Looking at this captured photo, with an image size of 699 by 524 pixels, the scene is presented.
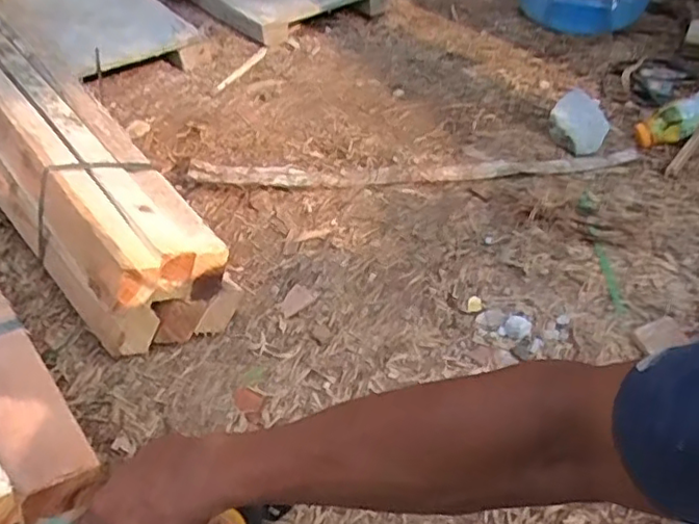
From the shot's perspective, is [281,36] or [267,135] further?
[281,36]

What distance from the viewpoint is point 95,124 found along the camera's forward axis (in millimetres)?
770

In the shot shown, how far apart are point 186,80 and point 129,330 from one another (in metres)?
0.56

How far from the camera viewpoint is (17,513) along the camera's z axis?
0.47 meters

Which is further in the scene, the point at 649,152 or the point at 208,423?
the point at 649,152

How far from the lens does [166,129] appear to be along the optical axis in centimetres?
96.0

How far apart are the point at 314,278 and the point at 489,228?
0.25m

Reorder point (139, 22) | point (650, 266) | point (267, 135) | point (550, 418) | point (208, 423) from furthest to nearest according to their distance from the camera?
point (139, 22) → point (267, 135) → point (650, 266) → point (208, 423) → point (550, 418)

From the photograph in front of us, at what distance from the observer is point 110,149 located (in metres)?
0.73

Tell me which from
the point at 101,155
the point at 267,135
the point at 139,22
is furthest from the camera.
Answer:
the point at 139,22

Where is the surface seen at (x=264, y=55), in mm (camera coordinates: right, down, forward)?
(-142, -347, 1098)

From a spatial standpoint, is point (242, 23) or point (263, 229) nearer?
point (263, 229)

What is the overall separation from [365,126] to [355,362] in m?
0.42

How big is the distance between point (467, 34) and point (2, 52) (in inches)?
30.00

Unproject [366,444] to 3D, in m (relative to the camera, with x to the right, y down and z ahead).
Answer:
(0.009, 0.099, 0.350)

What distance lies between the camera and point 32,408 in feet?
1.67

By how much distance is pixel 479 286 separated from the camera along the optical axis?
764mm

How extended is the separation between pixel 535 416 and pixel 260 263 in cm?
52.2

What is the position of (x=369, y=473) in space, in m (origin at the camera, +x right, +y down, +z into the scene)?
(0.011, 0.114, 0.348)

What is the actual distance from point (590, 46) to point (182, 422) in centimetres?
110.8

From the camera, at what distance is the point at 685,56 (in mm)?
1302

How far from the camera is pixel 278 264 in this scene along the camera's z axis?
2.563ft

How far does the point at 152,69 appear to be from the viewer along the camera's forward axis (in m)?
1.07
